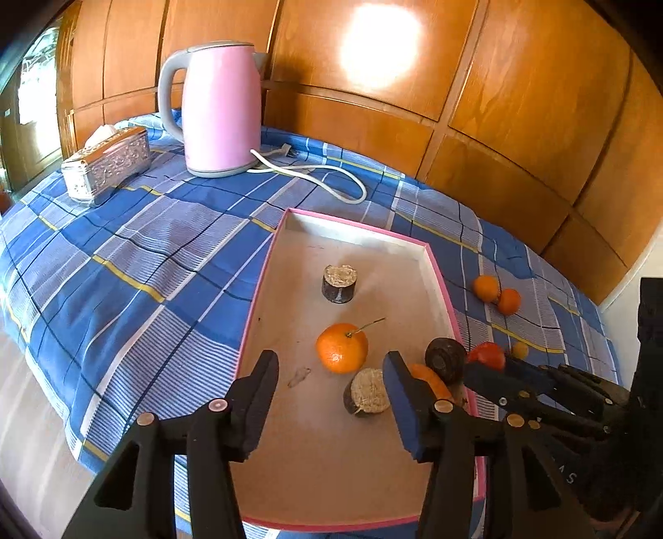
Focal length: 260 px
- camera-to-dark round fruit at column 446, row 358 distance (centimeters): 19.5
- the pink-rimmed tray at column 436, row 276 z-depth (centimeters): 27.7
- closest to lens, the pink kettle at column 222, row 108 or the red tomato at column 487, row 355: red tomato
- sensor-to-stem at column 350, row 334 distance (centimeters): 18.5
